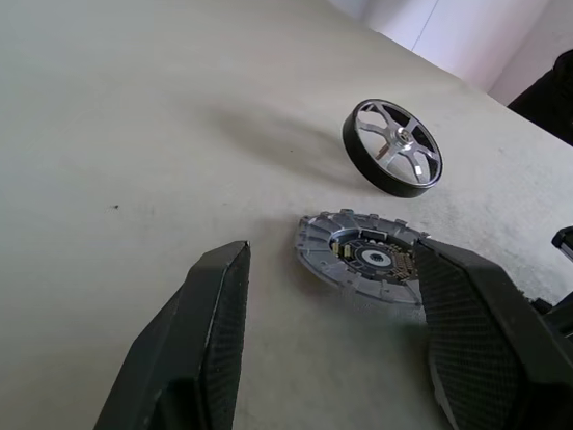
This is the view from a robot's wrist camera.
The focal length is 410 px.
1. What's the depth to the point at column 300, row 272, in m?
Approx. 0.188 m.
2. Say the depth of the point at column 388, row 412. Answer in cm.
Approx. 14.7 cm.
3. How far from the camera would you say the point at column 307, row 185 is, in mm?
Approx. 243 mm.
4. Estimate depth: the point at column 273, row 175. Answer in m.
Approx. 0.241 m.
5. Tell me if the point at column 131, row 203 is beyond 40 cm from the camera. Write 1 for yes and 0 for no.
0
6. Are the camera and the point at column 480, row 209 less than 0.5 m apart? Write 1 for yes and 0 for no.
1
